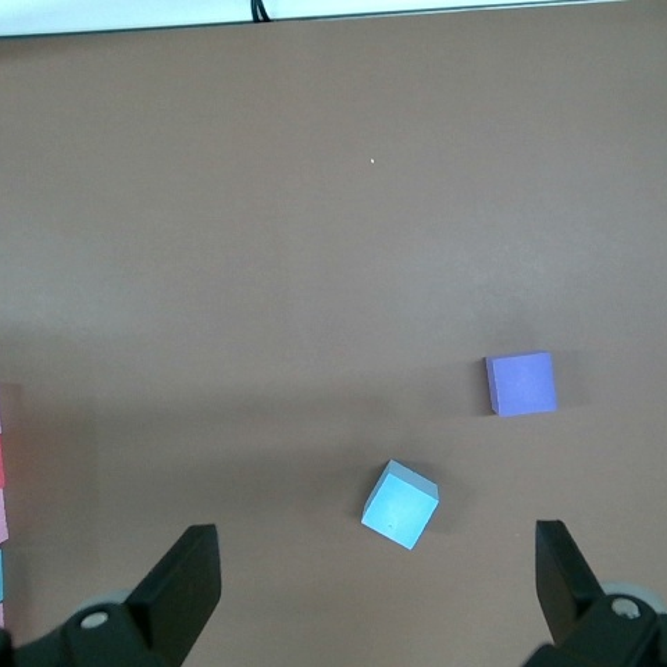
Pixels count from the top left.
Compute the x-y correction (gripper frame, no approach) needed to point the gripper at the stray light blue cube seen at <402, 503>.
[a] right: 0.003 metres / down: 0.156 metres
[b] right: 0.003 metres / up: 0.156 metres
a
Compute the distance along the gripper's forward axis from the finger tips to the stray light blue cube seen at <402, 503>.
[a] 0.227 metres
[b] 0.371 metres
b
